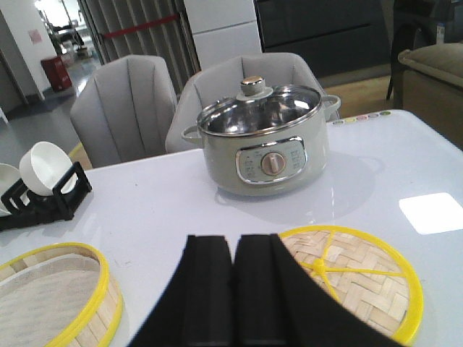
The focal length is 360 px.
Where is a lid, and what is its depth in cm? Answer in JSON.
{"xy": [262, 112], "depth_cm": 63.1}
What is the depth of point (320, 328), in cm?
7.0
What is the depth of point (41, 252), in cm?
55.7
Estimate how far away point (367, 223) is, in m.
0.550
